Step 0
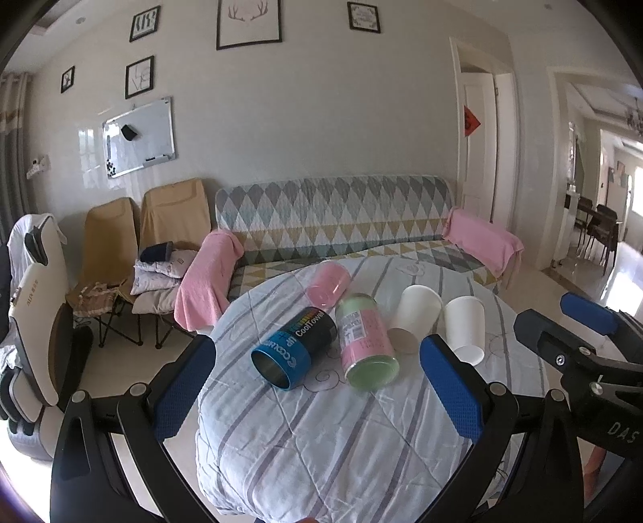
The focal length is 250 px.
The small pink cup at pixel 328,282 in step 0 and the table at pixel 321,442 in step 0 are 11 inches apart.
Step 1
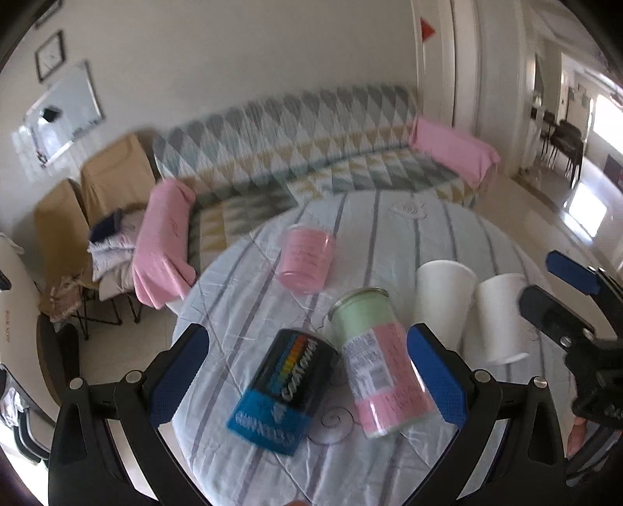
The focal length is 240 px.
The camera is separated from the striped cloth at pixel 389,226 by 14 inches.
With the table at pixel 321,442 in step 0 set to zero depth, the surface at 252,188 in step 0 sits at 47 inches.
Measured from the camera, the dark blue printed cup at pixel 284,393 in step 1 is 6 inches away.
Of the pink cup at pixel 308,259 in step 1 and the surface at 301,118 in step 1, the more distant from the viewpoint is the surface at 301,118 in step 1.
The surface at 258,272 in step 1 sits 13 inches from the camera.
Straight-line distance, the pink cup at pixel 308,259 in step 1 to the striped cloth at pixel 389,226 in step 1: 6 inches.
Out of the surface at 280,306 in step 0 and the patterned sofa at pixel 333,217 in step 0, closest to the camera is the surface at 280,306 in step 0.
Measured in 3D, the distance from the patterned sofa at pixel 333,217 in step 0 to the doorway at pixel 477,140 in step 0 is 81 inches.
